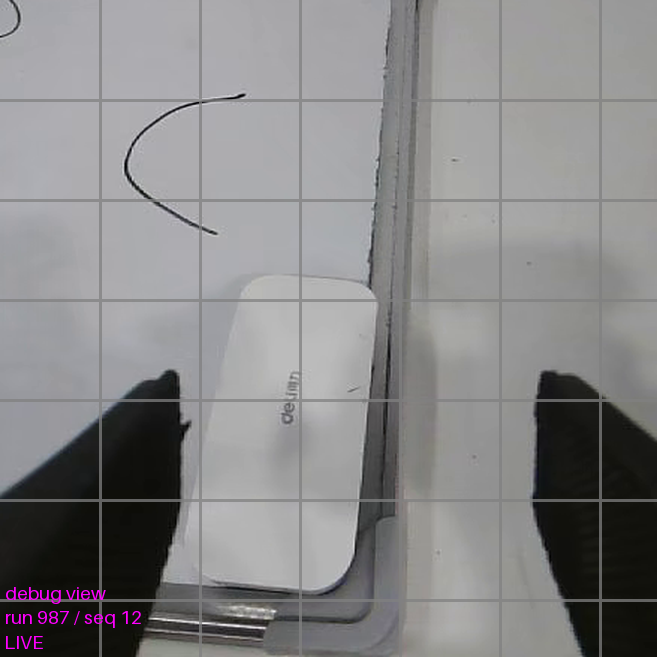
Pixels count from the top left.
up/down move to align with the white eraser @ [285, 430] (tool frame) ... 10.6 cm down.
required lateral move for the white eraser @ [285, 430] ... Left.
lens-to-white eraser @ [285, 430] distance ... 29.2 cm.
